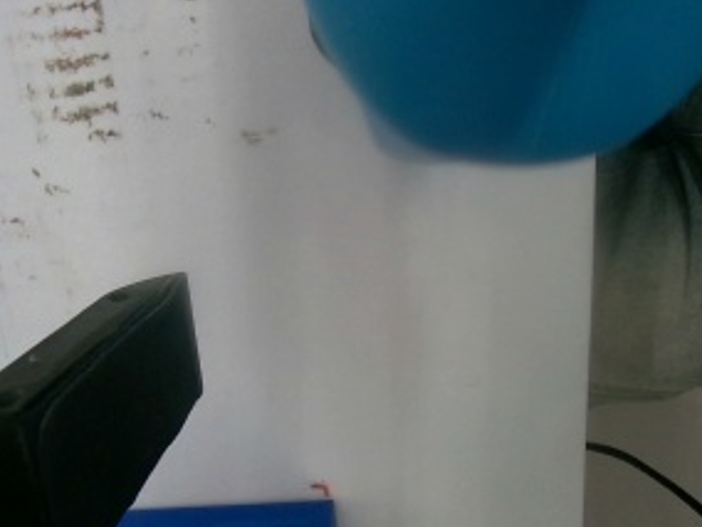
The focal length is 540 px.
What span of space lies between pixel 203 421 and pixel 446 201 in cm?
16.9

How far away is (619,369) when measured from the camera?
14.87 inches

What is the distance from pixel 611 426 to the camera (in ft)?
3.25

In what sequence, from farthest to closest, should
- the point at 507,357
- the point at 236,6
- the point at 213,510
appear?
the point at 213,510 > the point at 507,357 > the point at 236,6

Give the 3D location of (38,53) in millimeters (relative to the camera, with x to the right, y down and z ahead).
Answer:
(-139, -94, 252)

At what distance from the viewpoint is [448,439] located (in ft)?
0.93

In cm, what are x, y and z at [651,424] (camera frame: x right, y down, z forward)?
(58.0, 31.2, 98.5)

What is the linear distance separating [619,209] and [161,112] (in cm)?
32.5

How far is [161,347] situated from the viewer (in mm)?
84

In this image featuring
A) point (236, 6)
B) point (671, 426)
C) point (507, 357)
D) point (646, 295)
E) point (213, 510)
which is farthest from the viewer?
point (671, 426)

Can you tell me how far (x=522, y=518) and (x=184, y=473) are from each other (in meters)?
0.19

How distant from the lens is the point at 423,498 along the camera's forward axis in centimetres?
29.4

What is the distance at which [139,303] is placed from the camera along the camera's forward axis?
82 millimetres

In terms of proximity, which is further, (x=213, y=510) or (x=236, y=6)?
(x=213, y=510)

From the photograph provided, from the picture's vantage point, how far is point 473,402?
0.913 feet

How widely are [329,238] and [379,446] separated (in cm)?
11.5

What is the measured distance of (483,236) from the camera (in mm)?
258

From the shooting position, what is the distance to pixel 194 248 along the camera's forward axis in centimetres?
26.8

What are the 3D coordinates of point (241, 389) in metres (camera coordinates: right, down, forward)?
(-0.056, 0.065, 0.284)

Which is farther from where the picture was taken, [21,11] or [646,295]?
[646,295]

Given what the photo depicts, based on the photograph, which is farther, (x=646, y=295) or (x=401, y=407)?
(x=646, y=295)

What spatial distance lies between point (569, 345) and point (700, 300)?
157 millimetres

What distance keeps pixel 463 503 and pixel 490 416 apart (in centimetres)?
5.4
